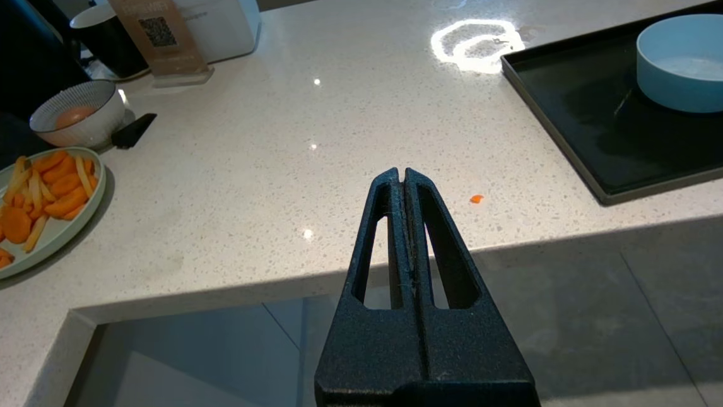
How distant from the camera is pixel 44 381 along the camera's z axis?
34.3 cm

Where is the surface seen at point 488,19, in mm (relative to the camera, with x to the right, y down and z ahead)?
(185, -268, 590)

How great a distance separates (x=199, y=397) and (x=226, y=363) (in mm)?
88

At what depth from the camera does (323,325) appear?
1.17m

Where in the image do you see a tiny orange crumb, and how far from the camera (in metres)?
(477, 199), 0.376 metres

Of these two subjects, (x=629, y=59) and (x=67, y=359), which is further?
(x=629, y=59)

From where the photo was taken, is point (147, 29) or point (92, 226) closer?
point (92, 226)

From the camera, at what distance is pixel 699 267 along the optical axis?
1.08m

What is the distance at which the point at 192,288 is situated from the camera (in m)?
0.37

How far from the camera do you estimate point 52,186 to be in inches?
18.86

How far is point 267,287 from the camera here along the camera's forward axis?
1.195ft

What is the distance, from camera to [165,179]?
0.48m

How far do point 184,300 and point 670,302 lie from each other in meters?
1.18

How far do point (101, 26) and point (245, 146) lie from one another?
32.4cm

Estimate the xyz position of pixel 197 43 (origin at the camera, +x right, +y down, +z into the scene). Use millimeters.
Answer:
(-252, -244, 624)

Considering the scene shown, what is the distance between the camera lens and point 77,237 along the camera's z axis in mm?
443

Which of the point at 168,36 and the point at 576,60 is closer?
the point at 576,60

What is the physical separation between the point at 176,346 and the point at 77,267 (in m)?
0.19
